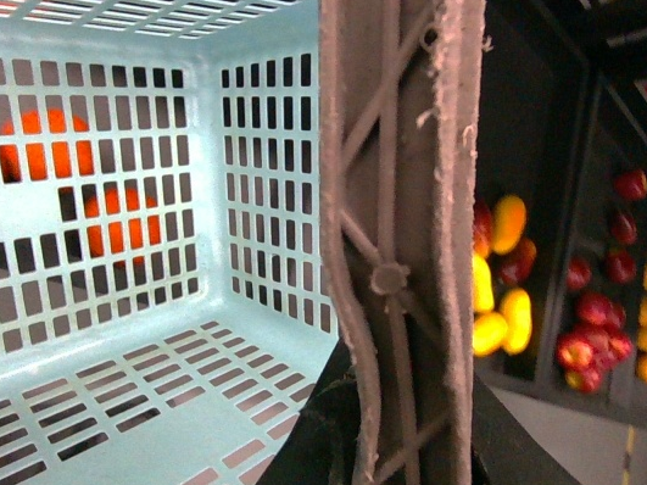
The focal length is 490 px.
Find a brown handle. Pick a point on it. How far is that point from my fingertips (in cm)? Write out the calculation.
Where the fingertips would meet: pixel (387, 336), depth ≈ 10.2 cm
Brown handle: pixel (401, 179), depth ≈ 7.2 cm
Ahead = object depth − fingertip depth = 7.2 − 10.2 = -3.0 cm
Right of the fingertips ≈ 0.0 cm
Down from the fingertips ≈ -2.9 cm
Straight-line distance = √(ahead² + right² + down²) = √((-3.0)² + 0.0² + (-2.9)²) = 4.2 cm
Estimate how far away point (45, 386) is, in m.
0.30
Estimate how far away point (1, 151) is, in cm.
27.5
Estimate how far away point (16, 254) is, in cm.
28.8
